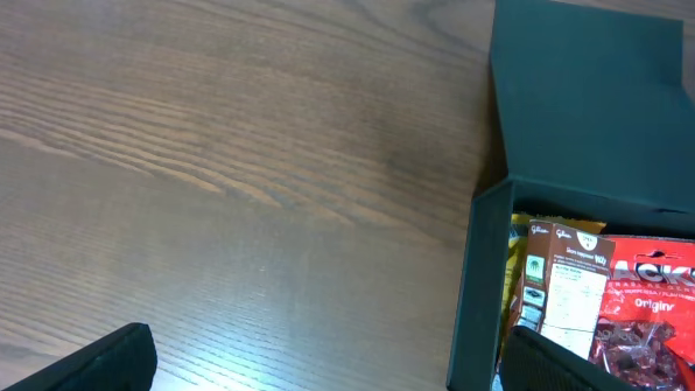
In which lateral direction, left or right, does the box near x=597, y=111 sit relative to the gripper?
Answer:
right
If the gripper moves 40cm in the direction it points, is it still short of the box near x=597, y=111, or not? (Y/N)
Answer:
N
